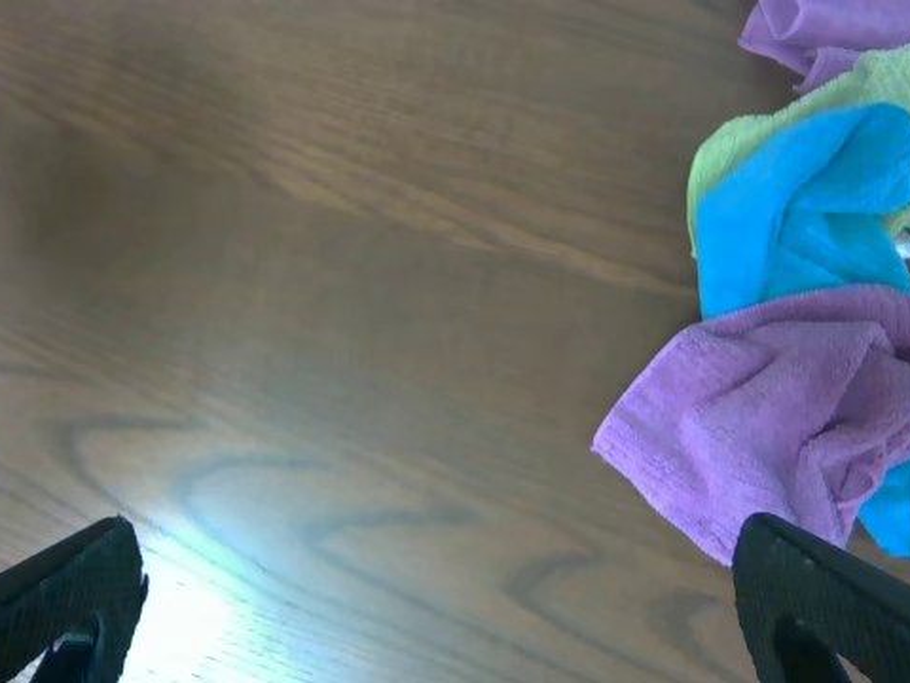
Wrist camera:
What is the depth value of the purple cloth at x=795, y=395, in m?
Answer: 0.349 m
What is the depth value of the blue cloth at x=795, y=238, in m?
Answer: 0.384 m
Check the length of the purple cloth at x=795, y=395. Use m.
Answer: 0.189 m
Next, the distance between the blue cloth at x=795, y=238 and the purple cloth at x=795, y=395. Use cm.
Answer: 10.4 cm
